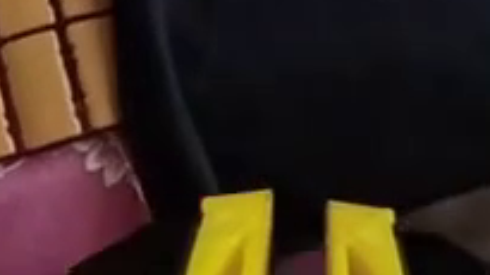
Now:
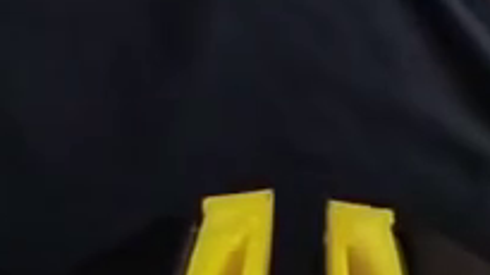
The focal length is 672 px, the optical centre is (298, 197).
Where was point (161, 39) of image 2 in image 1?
out of view
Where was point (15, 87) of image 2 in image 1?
out of view
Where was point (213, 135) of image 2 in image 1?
out of view
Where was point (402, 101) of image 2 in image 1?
out of view
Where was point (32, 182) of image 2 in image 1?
out of view
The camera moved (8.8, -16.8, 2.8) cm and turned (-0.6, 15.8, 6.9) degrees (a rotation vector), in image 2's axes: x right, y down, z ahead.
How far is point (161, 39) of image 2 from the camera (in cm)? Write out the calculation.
In image 1: out of view, so can't triangulate
Estimated depth ~ 28.8 cm
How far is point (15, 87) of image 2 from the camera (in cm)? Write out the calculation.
In image 1: out of view, so can't triangulate
Estimated depth ~ 26.0 cm
